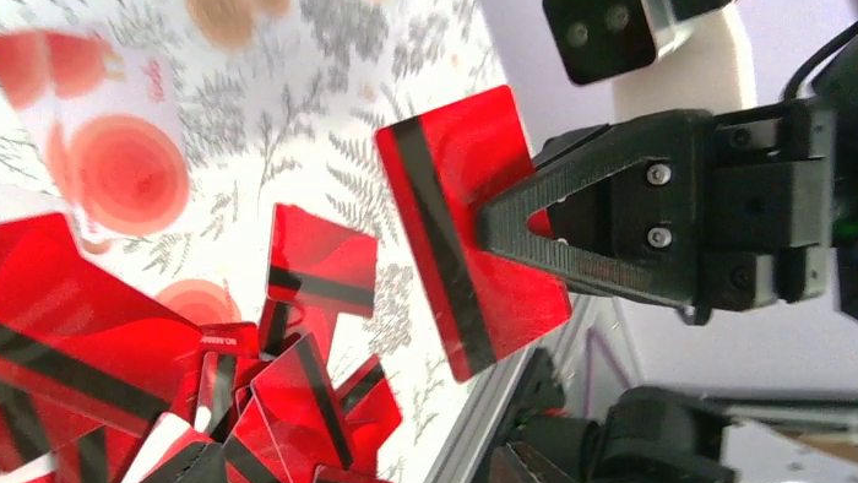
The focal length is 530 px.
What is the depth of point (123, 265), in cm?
22.8
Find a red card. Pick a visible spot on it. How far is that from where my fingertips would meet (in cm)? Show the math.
Where the fingertips would meet: pixel (361, 471), depth ≈ 9.5 cm
Red card: pixel (455, 152), depth ≈ 16.8 cm
Forward = object depth − fingertip depth = 16.8 − 9.5 = 7.3 cm
Right of the fingertips ≈ 3.1 cm
Down from the fingertips ≈ -7.5 cm
Straight-line distance = √(forward² + right² + down²) = √(7.3² + 3.1² + (-7.5)²) = 10.9 cm
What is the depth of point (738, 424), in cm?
35.4
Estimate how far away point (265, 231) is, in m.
0.286
